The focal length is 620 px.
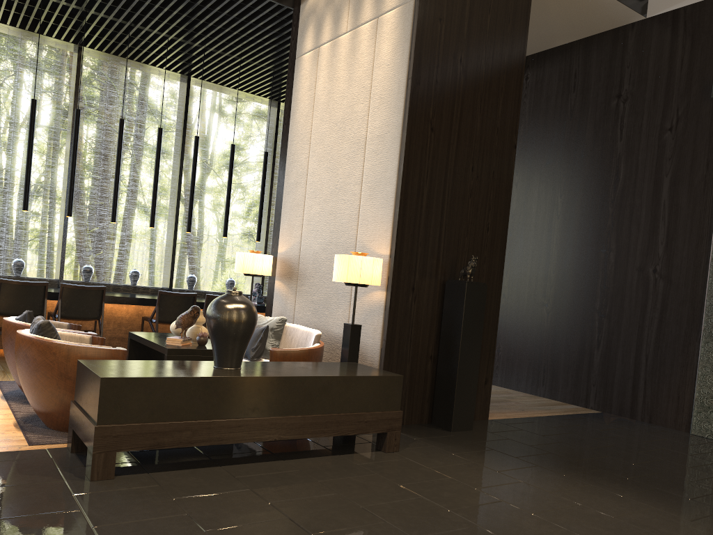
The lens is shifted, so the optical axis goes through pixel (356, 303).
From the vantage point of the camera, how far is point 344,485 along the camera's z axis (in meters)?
3.36

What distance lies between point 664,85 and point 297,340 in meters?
4.53

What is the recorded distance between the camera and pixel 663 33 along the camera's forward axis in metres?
6.31

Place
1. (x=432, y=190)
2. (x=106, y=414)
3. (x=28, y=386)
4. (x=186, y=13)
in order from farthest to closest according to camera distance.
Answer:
(x=186, y=13) → (x=432, y=190) → (x=28, y=386) → (x=106, y=414)

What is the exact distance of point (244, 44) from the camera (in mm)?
7799

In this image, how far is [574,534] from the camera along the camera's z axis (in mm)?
2955

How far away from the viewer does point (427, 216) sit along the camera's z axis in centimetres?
498

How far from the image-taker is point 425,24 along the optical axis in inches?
190

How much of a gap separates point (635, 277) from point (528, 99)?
2.73 meters

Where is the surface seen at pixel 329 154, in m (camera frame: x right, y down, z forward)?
(-0.25, -1.39, 5.74)

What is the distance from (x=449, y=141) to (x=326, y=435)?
2650 millimetres

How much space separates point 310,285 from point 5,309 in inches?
126

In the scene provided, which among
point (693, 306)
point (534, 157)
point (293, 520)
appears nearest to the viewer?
point (293, 520)

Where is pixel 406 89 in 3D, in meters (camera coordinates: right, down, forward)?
(0.39, -1.70, 4.88)

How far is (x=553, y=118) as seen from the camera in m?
7.37

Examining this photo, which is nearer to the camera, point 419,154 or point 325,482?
point 325,482

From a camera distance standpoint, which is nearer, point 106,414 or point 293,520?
point 293,520

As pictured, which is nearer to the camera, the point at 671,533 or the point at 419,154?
the point at 671,533

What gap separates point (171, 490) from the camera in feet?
9.91

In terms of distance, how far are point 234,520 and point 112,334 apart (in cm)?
551

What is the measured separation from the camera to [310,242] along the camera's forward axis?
5924mm

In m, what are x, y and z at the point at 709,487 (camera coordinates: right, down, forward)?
(2.30, 1.20, 4.01)

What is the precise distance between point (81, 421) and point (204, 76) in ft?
23.6
